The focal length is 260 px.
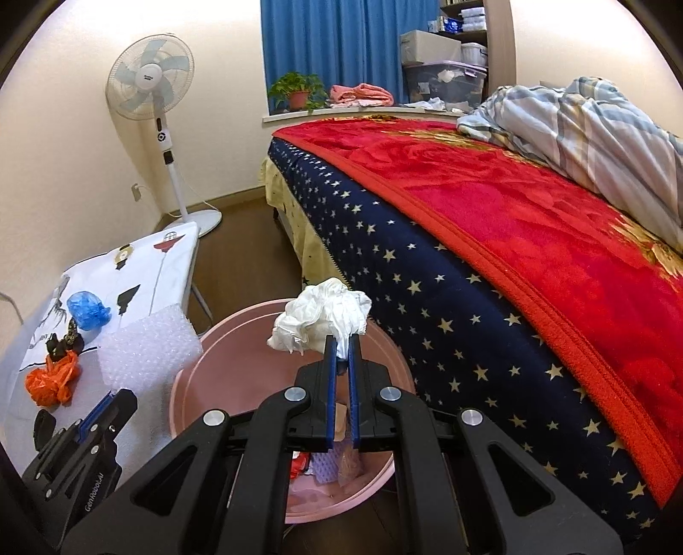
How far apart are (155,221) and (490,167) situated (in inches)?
62.26

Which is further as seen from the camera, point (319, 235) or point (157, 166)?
point (157, 166)

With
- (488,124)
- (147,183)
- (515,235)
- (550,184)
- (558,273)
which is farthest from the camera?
(147,183)

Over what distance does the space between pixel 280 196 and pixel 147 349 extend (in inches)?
26.72

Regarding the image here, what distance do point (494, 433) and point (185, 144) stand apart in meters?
1.63

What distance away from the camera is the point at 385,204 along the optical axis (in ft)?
0.82

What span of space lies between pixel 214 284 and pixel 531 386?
3.317ft

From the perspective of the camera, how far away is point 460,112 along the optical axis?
1598mm

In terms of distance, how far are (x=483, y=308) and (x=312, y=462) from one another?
39.2 cm

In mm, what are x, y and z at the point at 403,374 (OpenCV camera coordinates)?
(60, 90, 235)

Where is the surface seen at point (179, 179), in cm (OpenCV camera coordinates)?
(-94.7, -58.7, 123.8)

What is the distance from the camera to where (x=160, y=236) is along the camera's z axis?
478 millimetres

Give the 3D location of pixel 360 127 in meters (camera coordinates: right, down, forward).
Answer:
(0.057, -0.457, 0.685)

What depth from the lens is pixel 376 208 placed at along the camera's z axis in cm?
25.1

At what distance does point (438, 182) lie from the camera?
0.818ft

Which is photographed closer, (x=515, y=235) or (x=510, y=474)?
(x=510, y=474)

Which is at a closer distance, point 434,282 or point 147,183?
point 434,282

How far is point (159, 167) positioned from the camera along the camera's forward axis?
1.15 metres

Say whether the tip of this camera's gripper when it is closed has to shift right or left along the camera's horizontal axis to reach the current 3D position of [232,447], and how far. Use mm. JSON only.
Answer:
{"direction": "left", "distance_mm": 32}

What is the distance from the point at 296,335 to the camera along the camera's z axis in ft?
0.46

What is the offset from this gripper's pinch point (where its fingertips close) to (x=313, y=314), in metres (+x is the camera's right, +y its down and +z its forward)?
(-0.015, -0.019, 0.007)

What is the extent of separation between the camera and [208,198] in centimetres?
139.4

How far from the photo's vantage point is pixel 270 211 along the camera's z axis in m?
1.40

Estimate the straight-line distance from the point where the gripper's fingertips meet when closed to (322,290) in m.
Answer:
0.04

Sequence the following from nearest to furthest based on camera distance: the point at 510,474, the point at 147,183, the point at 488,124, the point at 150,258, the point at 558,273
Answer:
the point at 510,474
the point at 558,273
the point at 150,258
the point at 488,124
the point at 147,183

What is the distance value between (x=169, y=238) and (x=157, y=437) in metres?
0.43

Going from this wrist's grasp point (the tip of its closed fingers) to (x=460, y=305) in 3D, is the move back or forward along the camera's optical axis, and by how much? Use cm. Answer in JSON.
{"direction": "forward", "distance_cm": 2.3}
